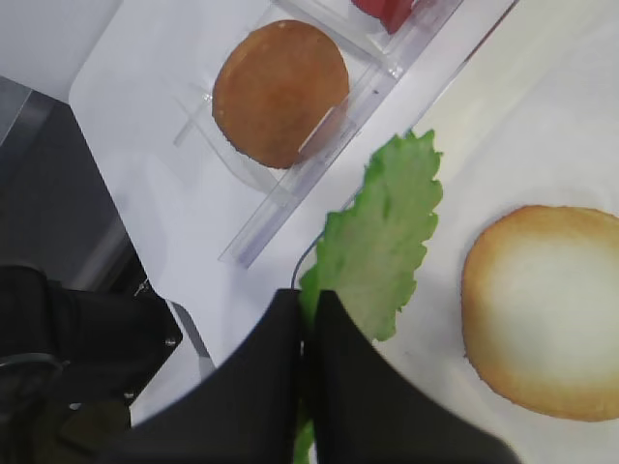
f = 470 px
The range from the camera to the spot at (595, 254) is 21.3 centimeters.
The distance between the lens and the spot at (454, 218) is 27.4 centimeters.
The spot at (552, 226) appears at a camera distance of 22.7 centimeters.
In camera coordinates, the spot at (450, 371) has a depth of 25.5 centimeters.
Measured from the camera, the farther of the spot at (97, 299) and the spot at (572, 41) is the spot at (97, 299).
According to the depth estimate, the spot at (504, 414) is 23.4 centimeters from the camera.
